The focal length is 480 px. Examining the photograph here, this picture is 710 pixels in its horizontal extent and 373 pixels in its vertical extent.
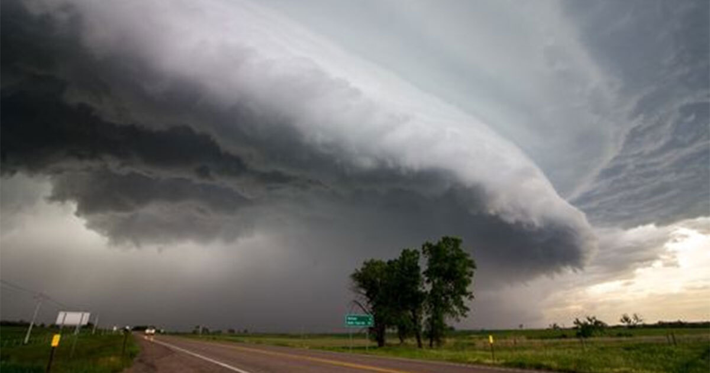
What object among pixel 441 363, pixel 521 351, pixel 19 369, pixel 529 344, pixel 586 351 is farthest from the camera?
pixel 529 344

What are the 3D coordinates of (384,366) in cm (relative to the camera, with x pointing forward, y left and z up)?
(2273, -142, -852)

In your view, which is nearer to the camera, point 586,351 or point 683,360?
point 683,360

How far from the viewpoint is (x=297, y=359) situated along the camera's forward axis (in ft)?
95.8

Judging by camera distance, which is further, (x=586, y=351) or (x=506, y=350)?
(x=506, y=350)

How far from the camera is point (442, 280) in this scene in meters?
65.7

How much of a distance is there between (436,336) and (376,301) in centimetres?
1192

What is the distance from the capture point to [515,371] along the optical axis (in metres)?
19.6

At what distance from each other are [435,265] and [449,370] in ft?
151

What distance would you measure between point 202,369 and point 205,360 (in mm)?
7303

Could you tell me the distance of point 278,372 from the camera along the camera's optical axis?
64.9 ft

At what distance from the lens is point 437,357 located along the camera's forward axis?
105ft

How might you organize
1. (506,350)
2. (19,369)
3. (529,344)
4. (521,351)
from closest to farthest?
1. (19,369)
2. (521,351)
3. (506,350)
4. (529,344)

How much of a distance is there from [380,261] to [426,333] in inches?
589

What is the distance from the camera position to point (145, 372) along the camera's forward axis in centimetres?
2327

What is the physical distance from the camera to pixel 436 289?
65.6m

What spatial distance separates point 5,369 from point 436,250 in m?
52.8

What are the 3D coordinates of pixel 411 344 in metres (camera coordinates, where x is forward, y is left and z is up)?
(75.12, -8.86, -24.73)

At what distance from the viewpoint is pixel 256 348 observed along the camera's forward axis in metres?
50.6

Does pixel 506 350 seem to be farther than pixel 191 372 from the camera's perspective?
Yes

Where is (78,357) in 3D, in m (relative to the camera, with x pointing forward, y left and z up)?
(38.44, 22.15, -13.74)

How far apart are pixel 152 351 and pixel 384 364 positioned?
2958cm

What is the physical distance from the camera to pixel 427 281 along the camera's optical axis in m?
67.1
